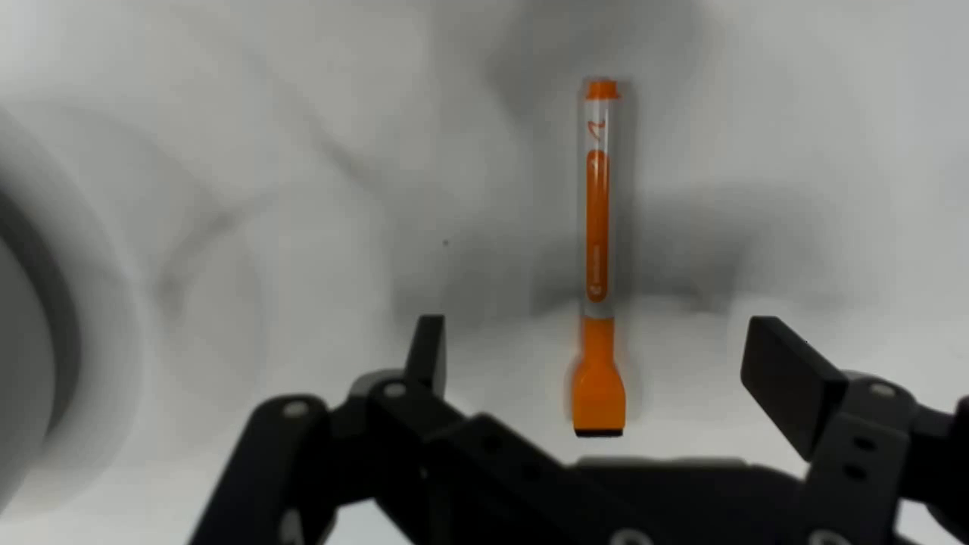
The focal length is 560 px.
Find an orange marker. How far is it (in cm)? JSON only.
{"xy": [596, 388], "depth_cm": 19.7}
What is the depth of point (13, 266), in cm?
17.5
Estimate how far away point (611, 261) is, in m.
0.184
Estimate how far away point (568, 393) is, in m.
0.211
